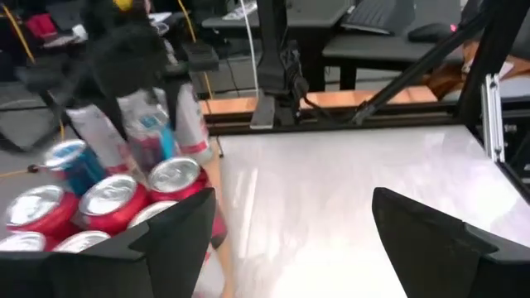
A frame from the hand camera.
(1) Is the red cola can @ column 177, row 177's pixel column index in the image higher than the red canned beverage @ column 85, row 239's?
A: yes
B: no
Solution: A
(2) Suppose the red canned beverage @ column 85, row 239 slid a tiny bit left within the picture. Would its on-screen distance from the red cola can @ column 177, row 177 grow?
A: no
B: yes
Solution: B
